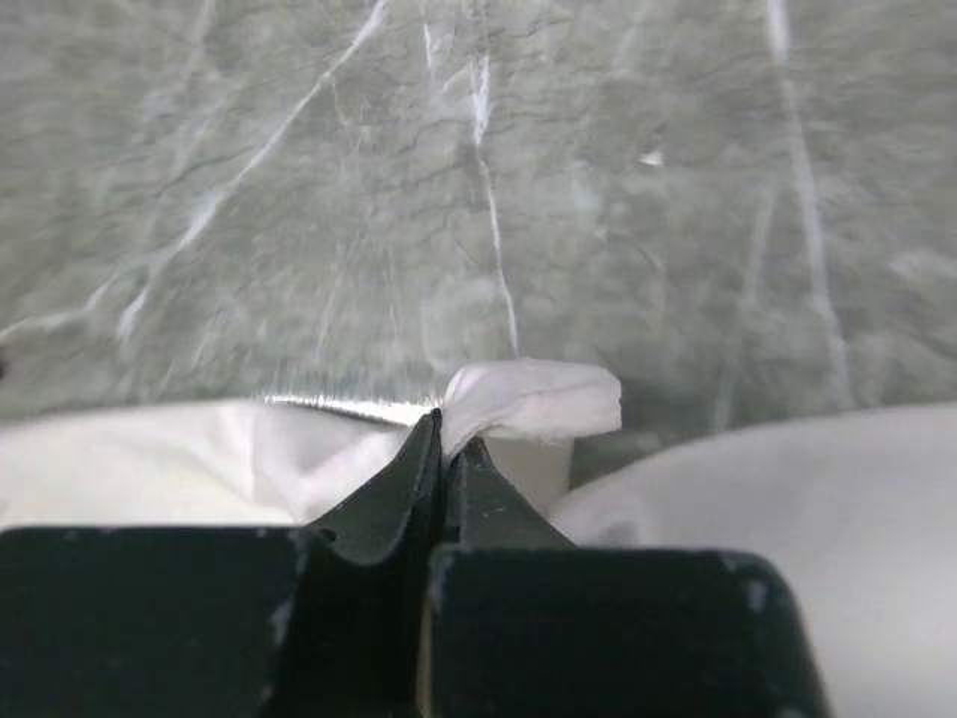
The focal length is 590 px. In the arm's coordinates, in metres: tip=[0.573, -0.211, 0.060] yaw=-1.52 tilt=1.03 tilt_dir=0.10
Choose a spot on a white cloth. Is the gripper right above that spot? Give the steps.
White cloth: at (845, 500)
Spot straight below the gripper: (468, 436)
Error right in the picture ≈ 0.112 m
Error up in the picture ≈ -0.017 m
Picture right, in the arm's axes = (cos(yaw), sin(yaw)) = (cos(-1.52), sin(-1.52)) = (0.051, -0.999)
Picture up, in the arm's axes = (-sin(yaw), cos(yaw)) = (0.999, 0.051)
Move = error right × picture right + error up × picture up = 0.112 × (0.051, -0.999) + (-0.017) × (0.999, 0.051) = (-0.011, -0.113) m
New position = tip + move = (0.573, -0.211) + (-0.011, -0.113) = (0.562, -0.324) m
Distance to move = √((-0.011)² + (-0.113)²) = 0.114 m
Lined up (within 0.02 m)? 0.114 ≥ 0.02, so no
